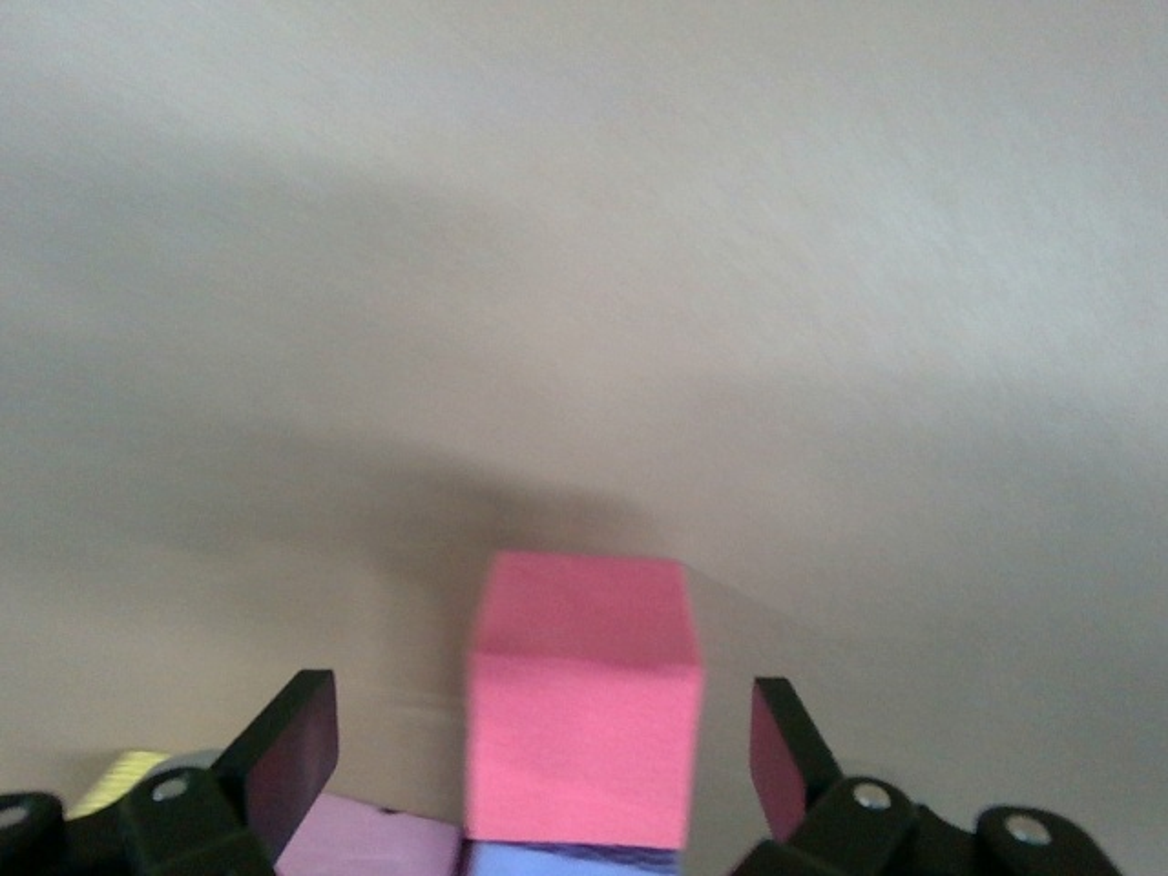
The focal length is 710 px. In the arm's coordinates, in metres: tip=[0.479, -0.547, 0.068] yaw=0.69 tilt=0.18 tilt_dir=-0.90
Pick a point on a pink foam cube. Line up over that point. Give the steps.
Pink foam cube: pixel (584, 723)
Going straight down, the gripper lands at: (545, 709)
Offset right in the image ≈ 0.010 m
Offset up in the image ≈ -0.004 m
Image right, in the arm's axes = (cos(yaw), sin(yaw)) = (cos(0.69), sin(0.69)) = (0.771, 0.637)
Image up, in the arm's axes = (-sin(yaw), cos(yaw)) = (-0.637, 0.771)
Move = offset right × image right + offset up × image up = 0.010 × (0.771, 0.637) + (-0.004) × (-0.637, 0.771) = (0.010, 0.003) m
New position = tip + move = (0.479, -0.547) + (0.010, 0.003) = (0.489, -0.544) m
Distance to move = √(0.010² + 0.003²) = 0.010 m
Already lined up (within 0.02 m)? 0.010 < 0.02, so yes
